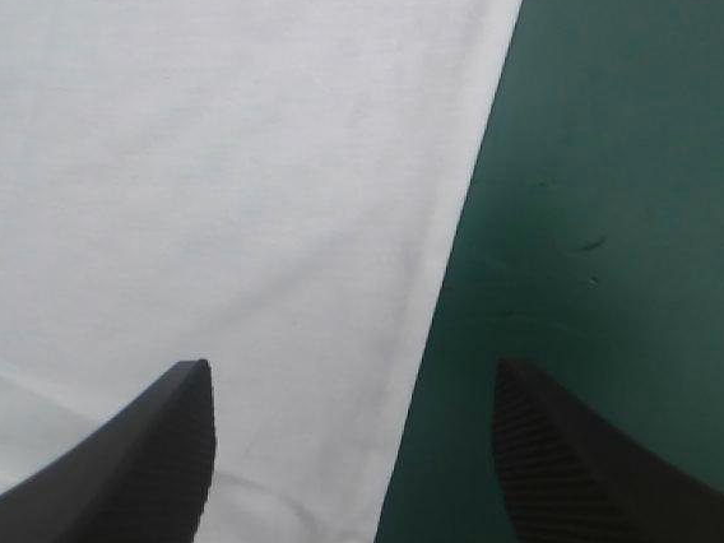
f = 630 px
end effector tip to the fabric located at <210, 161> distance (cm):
12
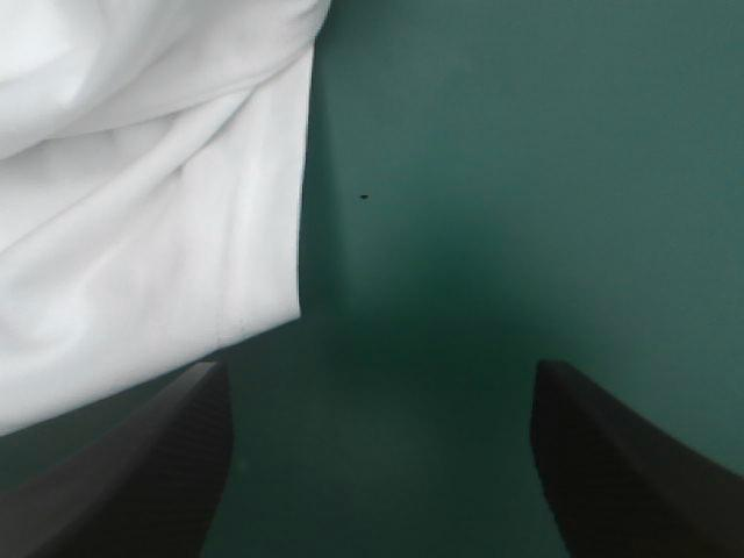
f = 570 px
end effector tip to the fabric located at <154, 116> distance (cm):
12
